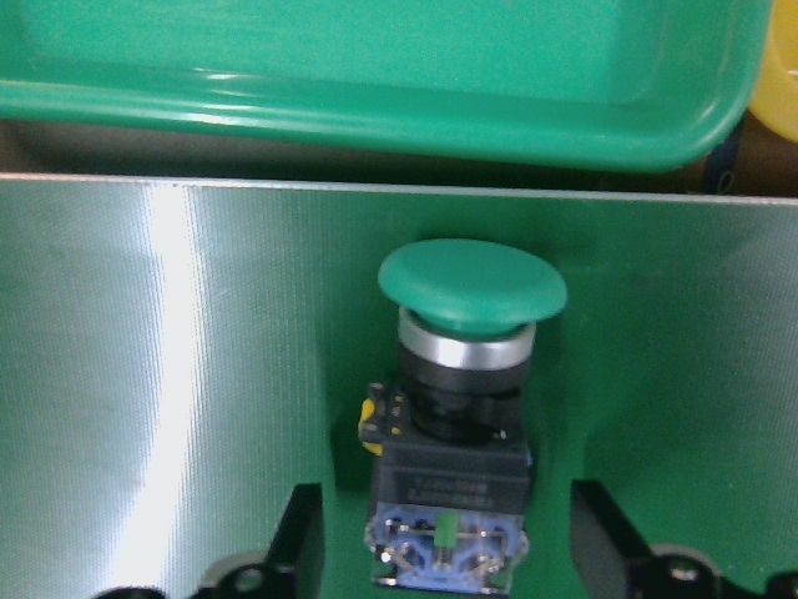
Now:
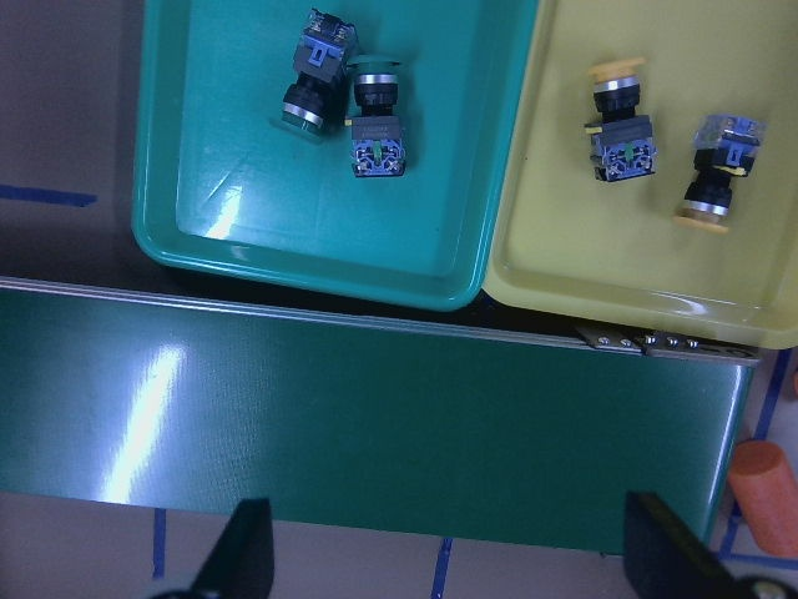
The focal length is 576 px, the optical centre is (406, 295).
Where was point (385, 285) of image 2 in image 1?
[508, 120]
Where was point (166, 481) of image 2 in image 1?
out of view
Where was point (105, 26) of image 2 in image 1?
out of view
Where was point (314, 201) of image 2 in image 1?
out of view
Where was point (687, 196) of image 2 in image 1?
out of view
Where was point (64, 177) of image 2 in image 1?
out of view
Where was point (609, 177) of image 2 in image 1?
out of view
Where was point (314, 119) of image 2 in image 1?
out of view
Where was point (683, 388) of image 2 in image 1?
out of view
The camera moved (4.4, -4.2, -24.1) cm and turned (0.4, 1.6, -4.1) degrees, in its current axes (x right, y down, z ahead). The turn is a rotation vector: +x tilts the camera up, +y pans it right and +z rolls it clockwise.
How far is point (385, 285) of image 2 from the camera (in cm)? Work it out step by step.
Match in image 1: (508, 120)
Lens distortion: small
With the camera's turn undone = (508, 120) rotated by (-0.4, -1.6, 4.1) degrees = (503, 132)
Shift in y = 132 - 285 = -153 px
Pixels from centre = 132 - 295 = -163 px
Depth = (focal length · move down - pixels from centre · move ahead) / shift = (576 · (-4.2) - (-163) · (-24.1)) / (-153) = (-2419.2 - 3928.3) / (-153) = -6347.5 / (-153) = 41.5 cm
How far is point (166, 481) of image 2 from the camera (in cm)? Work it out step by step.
Match in image 1: out of view, so can't triangulate
Depth ≈ 40.3 cm
